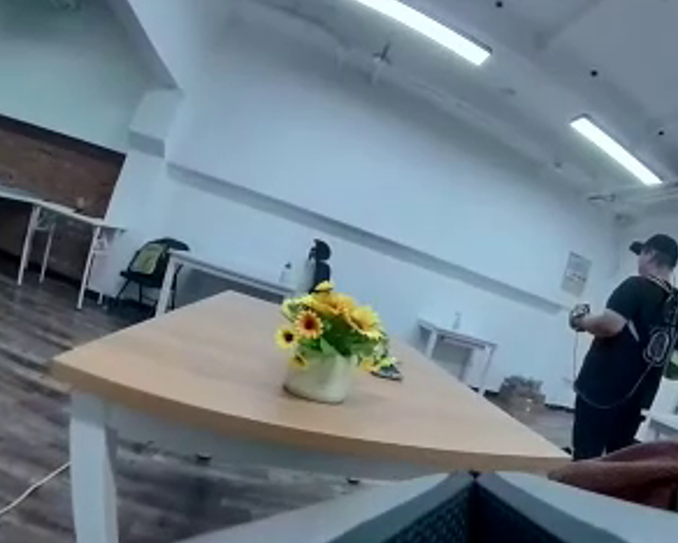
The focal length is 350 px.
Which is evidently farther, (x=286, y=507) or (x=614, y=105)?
(x=614, y=105)

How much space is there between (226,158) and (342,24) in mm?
1725

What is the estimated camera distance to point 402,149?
12.299 ft

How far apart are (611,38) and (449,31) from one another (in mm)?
1367

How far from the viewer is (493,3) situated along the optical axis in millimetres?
2354

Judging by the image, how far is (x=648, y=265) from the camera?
4.192 ft

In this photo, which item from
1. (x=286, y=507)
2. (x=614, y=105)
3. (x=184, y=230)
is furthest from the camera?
(x=184, y=230)

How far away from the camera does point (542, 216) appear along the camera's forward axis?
388.0cm

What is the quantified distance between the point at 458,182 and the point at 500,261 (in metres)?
1.076

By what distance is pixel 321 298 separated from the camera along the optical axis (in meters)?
0.563

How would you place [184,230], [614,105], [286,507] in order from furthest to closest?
1. [184,230]
2. [614,105]
3. [286,507]

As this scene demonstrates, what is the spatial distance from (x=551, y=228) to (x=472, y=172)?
1.310 meters

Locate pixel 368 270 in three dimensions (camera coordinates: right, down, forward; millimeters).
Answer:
(305, -15, 3841)

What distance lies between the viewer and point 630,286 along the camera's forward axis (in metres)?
1.285

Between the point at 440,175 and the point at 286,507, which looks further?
the point at 440,175

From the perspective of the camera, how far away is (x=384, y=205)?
377.6cm

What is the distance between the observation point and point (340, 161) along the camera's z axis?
3722 millimetres

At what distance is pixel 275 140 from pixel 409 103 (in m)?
1.488

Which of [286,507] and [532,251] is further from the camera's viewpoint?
[532,251]

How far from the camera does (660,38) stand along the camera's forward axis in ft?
5.423

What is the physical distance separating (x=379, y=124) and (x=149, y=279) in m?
2.711

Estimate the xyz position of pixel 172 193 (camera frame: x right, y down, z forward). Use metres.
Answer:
(-1.701, -0.779, 3.679)

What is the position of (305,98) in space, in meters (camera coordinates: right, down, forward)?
(-0.424, -1.790, 3.659)
